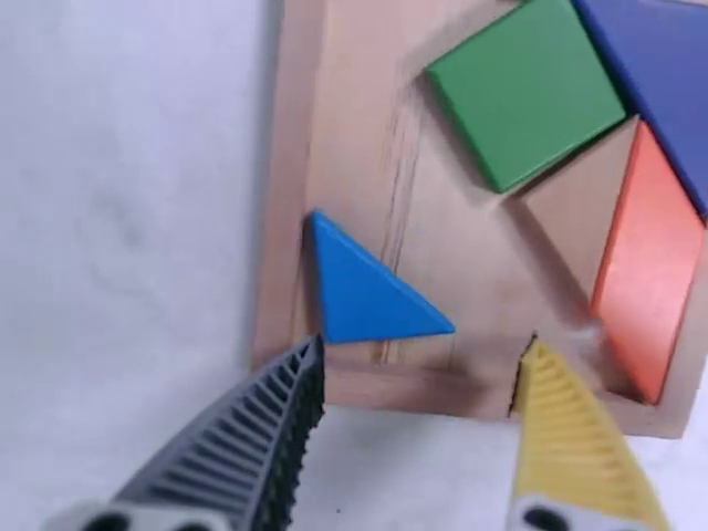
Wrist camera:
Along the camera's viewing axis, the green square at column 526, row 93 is 11.6 cm out.
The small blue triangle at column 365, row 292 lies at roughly 12.5 cm from the camera.
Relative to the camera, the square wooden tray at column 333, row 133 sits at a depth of 12.4 cm.
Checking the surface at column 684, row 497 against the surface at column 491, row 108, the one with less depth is the surface at column 491, row 108.
